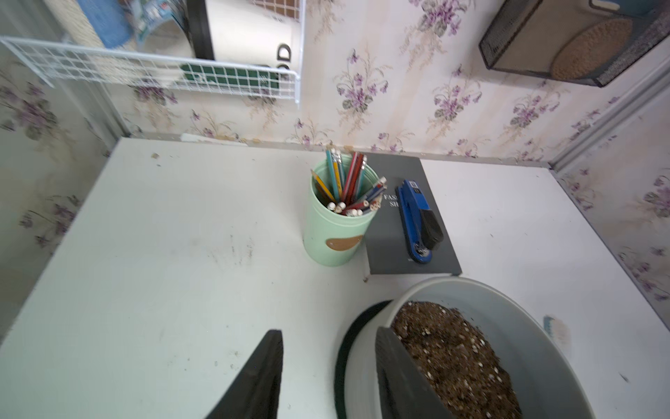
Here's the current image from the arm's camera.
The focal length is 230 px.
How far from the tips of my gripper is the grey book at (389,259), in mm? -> Around 323 mm
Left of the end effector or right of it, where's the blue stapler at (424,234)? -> Right
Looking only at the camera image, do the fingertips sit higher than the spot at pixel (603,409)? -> Yep
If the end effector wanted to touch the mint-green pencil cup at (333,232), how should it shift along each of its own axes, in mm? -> 4 mm to the right; 88 mm down; 215 mm forward
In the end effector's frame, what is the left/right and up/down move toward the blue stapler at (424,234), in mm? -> 153 mm to the right; 123 mm down
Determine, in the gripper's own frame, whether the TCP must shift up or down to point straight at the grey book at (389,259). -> Down
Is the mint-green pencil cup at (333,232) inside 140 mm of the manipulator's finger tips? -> Nope
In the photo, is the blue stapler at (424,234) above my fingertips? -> Yep
